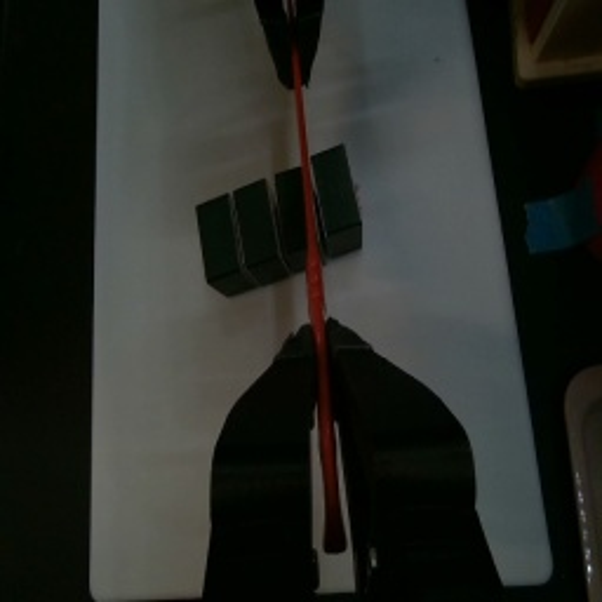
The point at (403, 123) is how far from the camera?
253 millimeters
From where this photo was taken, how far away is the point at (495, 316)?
224 millimeters
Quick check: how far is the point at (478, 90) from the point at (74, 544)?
359 millimeters
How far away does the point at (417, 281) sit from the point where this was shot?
235 millimeters
